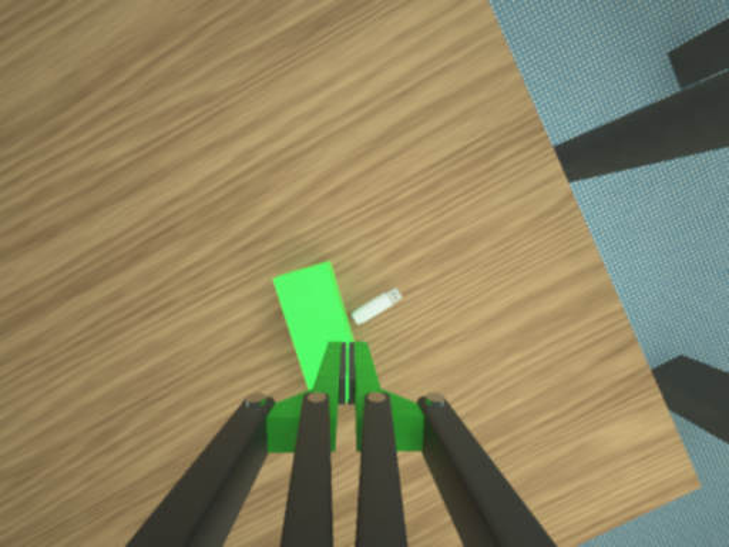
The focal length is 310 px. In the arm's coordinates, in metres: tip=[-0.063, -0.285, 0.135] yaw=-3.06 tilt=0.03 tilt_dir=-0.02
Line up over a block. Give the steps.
Block: at (313, 315)
Spot straight below the gripper: (354, 281)
Gap right in the picture ≈ -0.035 m
Gap up in the picture ≈ -0.028 m
Picture right, in the arm's axes = (cos(yaw), sin(yaw)) = (cos(-3.06), sin(-3.06)) = (-0.997, -0.082)
Picture up, in the arm's axes = (-sin(yaw), cos(yaw)) = (0.082, -0.997)
Move = gap right × picture right + gap up × picture up = -0.035 × (-0.997, -0.082) + (-0.028) × (0.082, -0.997) = (0.033, 0.031) m
Target = tip + move = (-0.063, -0.285) + (0.033, 0.031) = (-0.030, -0.254) m
Distance to move = √(0.033² + 0.031²) = 0.045 m
Lined up already (within 0.02 m)? 0.045 ≥ 0.02, so no
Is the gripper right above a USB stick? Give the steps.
USB stick: at (376, 305)
Spot straight below the gripper: (354, 281)
Gap right in the picture ≈ 0.022 m
Gap up in the picture ≈ -0.022 m
Picture right, in the arm's axes = (cos(yaw), sin(yaw)) = (cos(-3.06), sin(-3.06)) = (-0.997, -0.082)
Picture up, in the arm's axes = (-sin(yaw), cos(yaw)) = (0.082, -0.997)
Move = gap right × picture right + gap up × picture up = 0.022 × (-0.997, -0.082) + (-0.022) × (0.082, -0.997) = (-0.024, 0.020) m
Target = tip + move = (-0.063, -0.285) + (-0.024, 0.020) = (-0.087, -0.265) m
Distance to move = √((-0.024)² + 0.020²) = 0.031 m
Lined up (within 0.02 m)? 0.031 ≥ 0.02, so no
